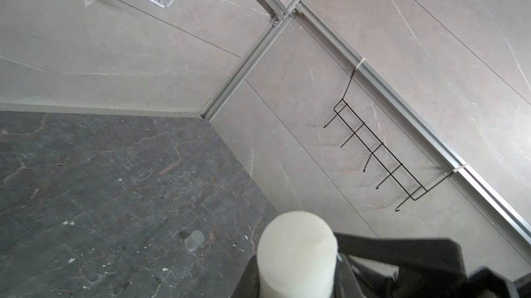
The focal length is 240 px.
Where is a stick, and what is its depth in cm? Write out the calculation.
Position in the image: (296, 257)
Opposite edges: (259, 285), (333, 285)
Size in the image = 333 − 259 = 74 px
Physical size ≈ 2.0 cm
Distance from the camera = focal length × physical size / size in the image = 240 × 2.0 / 74 = 6.5 cm
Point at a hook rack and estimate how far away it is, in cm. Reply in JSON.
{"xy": [381, 152], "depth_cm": 69.7}
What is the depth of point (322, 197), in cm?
76.4
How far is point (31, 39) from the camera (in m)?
0.365
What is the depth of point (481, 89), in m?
0.614
